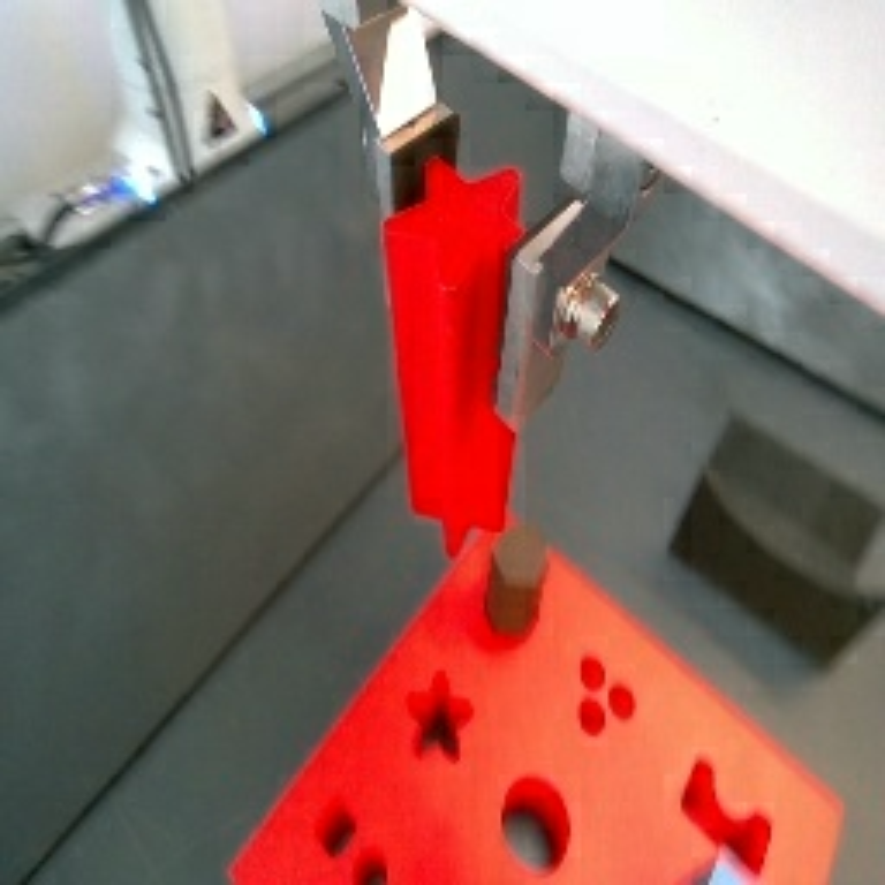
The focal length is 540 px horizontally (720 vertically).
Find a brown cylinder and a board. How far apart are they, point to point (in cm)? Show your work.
Brown cylinder: at (513, 589), depth ≈ 30.1 cm
Board: at (347, 803), depth ≈ 28.9 cm
Gap in the image plane ≈ 12.4 cm
Depth gap = 30.1 - 28.9 = 1.2 cm
Total distance = √(gap in the image plane² + depth gap²) = √(12.4² + 1.2²) = 12.5 cm
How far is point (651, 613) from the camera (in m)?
0.398
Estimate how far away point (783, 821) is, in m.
0.284
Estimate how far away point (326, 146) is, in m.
0.439
